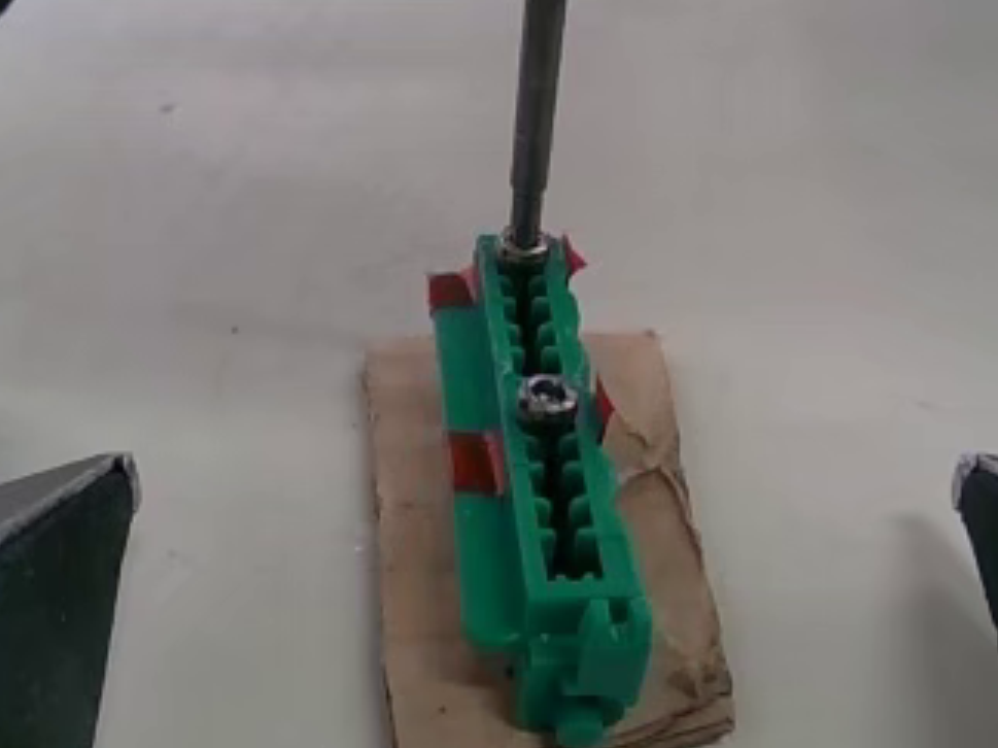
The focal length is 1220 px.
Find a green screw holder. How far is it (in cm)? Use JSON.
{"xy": [554, 601], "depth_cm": 8.5}
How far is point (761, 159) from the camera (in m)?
0.147
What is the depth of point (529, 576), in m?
0.086
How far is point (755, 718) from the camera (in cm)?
9.4
